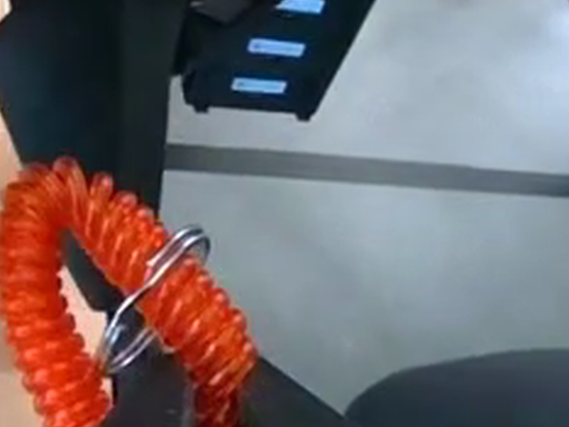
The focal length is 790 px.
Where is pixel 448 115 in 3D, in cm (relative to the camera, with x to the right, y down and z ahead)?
(34.8, -21.2, 186.6)

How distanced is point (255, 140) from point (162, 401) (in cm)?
153.9

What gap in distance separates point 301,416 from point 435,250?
1.537 m

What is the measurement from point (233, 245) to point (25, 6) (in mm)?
1299

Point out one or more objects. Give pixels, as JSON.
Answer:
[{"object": "orange coiled band", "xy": [125, 347]}]

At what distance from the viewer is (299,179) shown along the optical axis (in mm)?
1594

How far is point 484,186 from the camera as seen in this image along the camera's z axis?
175.5cm

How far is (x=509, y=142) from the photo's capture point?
6.163 feet

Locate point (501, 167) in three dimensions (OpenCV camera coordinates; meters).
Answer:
(0.449, -0.095, 1.814)

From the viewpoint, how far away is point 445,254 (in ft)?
5.230

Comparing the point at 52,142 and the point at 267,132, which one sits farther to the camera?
the point at 267,132

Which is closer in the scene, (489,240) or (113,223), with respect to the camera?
(113,223)

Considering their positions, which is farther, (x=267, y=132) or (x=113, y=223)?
(x=267, y=132)

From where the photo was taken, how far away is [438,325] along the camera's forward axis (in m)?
1.478

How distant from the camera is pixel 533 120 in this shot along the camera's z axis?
1.961 m

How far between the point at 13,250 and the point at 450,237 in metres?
1.561

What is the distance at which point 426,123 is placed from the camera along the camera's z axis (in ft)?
5.998

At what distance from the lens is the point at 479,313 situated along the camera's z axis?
1528 mm
